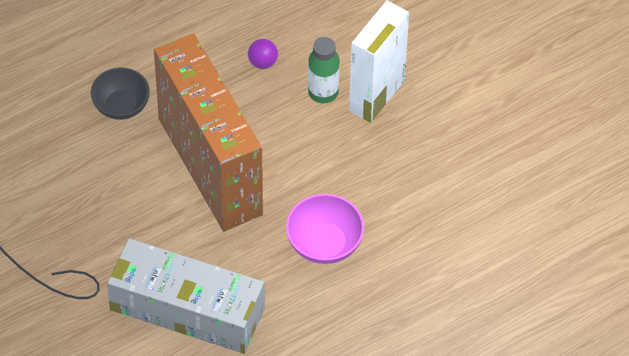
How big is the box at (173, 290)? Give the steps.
Real size ≈ 19.8 cm
Edges: (113, 271), (259, 319)
Apparent size = √((259 − 113)² + (319 − 271)²) = 154 px
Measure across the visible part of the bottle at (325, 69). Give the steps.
Real size ≈ 4.1 cm
Edges: (309, 69), (339, 70)
Apparent size = √((339 − 309)² + (70 − 69)²) = 30 px
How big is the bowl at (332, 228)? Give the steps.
Real size ≈ 10.2 cm
Edges: (286, 228), (363, 228)
Apparent size = 363 − 286 = 77 px
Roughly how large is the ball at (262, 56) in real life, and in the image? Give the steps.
Real size ≈ 4.1 cm
Edges: (262, 38), (262, 68)
Apparent size = 68 − 38 = 30 px
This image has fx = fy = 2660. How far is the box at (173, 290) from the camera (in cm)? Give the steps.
Depth = focal length × real size / apparent size = 2660 × 19.8 / 154 = 342.0 cm
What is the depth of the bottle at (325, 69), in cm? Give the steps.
Depth = focal length × real size / apparent size = 2660 × 4.1 / 30 = 363.5 cm
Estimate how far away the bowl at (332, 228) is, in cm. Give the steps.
Depth = focal length × real size / apparent size = 2660 × 10.2 / 77 = 352.4 cm
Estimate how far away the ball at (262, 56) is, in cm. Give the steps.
Depth = focal length × real size / apparent size = 2660 × 4.1 / 30 = 363.5 cm
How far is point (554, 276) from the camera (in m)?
3.505
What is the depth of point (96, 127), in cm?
362.5
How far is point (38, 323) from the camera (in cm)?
345.8
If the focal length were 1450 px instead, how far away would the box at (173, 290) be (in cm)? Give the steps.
Depth = focal length × real size / apparent size = 1450 × 19.8 / 154 = 186.4 cm
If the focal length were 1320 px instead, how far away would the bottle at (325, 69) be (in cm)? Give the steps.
Depth = focal length × real size / apparent size = 1320 × 4.1 / 30 = 180.4 cm
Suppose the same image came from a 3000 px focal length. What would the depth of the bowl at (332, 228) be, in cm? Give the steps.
Depth = focal length × real size / apparent size = 3000 × 10.2 / 77 = 397.4 cm
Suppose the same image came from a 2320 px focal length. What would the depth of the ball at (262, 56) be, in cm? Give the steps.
Depth = focal length × real size / apparent size = 2320 × 4.1 / 30 = 317.1 cm
